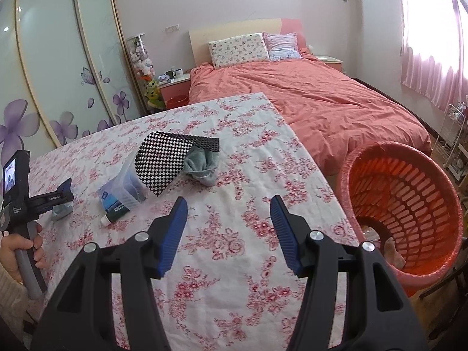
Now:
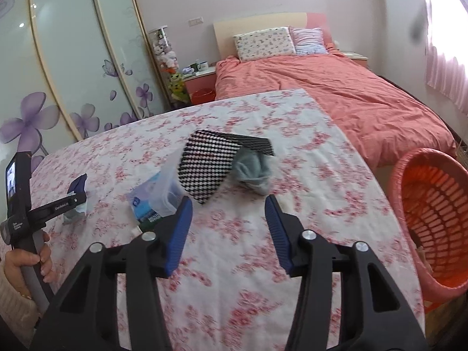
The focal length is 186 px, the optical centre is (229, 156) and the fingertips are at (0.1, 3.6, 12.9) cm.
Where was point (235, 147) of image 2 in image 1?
[187, 146]
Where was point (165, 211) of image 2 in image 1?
[126, 200]
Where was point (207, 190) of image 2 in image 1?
[162, 183]
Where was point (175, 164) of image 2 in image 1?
[132, 160]
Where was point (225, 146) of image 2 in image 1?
[178, 145]
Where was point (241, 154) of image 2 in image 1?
[191, 152]
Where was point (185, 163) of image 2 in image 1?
[142, 160]
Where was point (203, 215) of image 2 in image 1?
[158, 204]
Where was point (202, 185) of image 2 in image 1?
[157, 179]
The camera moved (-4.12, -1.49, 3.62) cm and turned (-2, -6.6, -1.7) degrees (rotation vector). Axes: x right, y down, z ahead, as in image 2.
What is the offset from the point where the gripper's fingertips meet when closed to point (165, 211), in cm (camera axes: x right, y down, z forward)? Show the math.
Match in image 1: (126, 200)
Lens distortion: significant, but it mostly cancels in the depth
Corrected for the turn = (126, 200) rotated by (2, 6.6, 1.7) degrees = (152, 188)
Shift in y = 188 - 211 = -23 px
Pixels from centre = 188 - 156 = 32 px
Depth = (focal length * move down - pixels from centre * move ahead) / shift = (186 * (-1.49) - 32 * 3.62) / (-23) = (-277.14 - 115.84) / (-23) = -392.98 / (-23) = 17.1 cm
Right of the camera: about -6.3 cm
Down from the camera: about 5.5 cm
From the fingertips = (right, down, depth) - fingertips = (-6.3, 5.5, 17.1) - (0.1, 3.6, 12.9) = (-6.4, 1.9, 4.2) cm
Between the fingers? no
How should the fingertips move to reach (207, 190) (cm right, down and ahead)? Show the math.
Match in image 1: (162, 183)
Lens distortion: too large to triangulate
Estimated depth: about 23.0 cm
Right of the camera = (x - centre x) * depth / focal length = (207 - 229) * 23.0 / 186 = -2.7 cm
Down from the camera = (y - centre y) * depth / focal length = (190 - 156) * 23.0 / 186 = 4.2 cm
From the fingertips = (right, down, depth) - fingertips = (-2.7, 4.2, 23.0) - (0.1, 3.6, 12.9) = (-2.8, 0.6, 10.1) cm
Between the fingers? no
